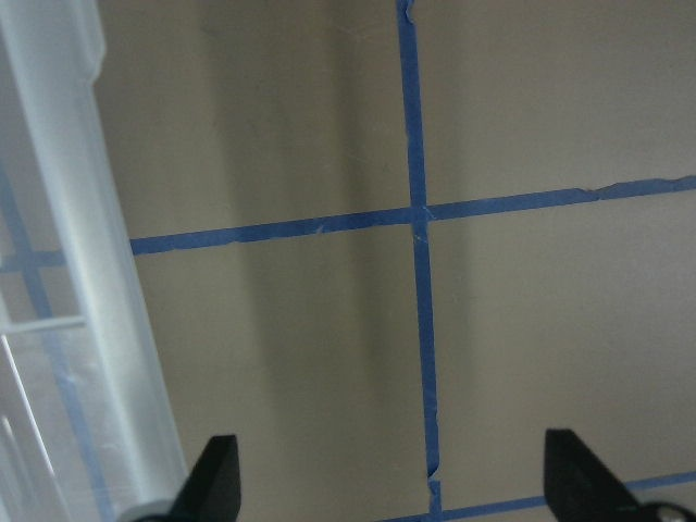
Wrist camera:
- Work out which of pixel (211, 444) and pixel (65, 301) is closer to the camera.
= pixel (211, 444)
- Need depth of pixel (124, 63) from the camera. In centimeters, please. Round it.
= 27
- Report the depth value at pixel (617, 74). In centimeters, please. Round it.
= 30
